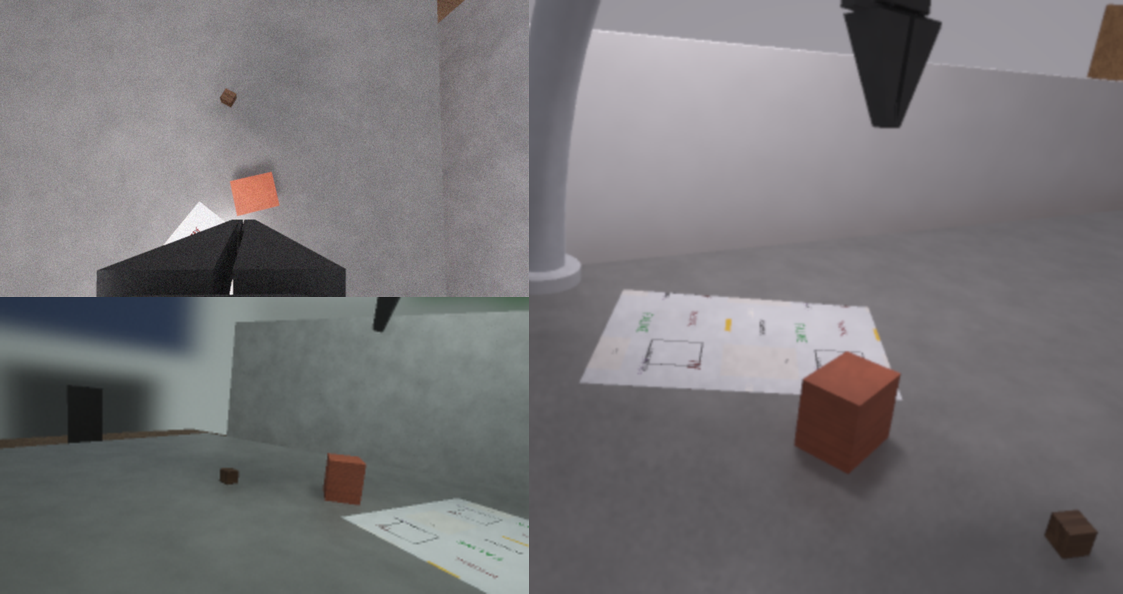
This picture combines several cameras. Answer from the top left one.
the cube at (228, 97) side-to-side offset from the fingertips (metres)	left: 0.049
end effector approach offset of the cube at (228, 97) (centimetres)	26.2
